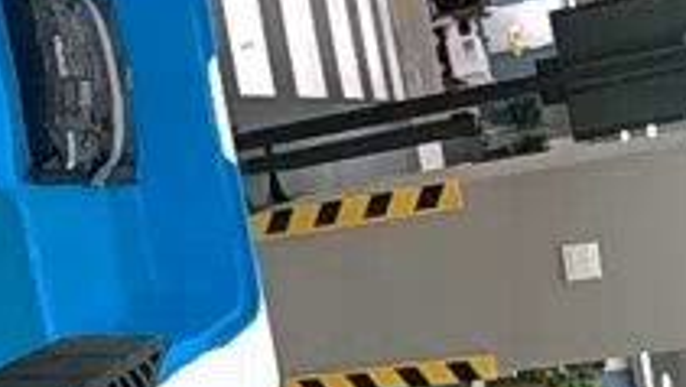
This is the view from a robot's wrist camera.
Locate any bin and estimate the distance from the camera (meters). (186, 265), 0.55 metres
